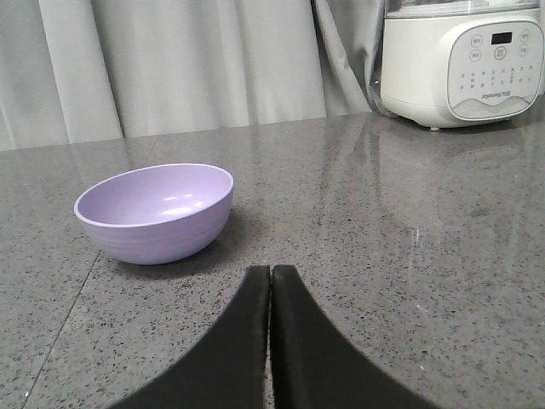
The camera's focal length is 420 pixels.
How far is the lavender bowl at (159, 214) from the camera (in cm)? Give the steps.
True span ≈ 11.6 cm
Edge pixels: (85, 229), (232, 200)
Span in the image = sqrt((232 - 85)^2 + (229 - 200)^2) = 150 px
Distance = focal length * true span / span in the image = 420 * 11.6 / 150 = 32.5 cm
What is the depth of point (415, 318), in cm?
28.1
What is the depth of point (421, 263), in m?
0.339
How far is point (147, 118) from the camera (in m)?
0.786
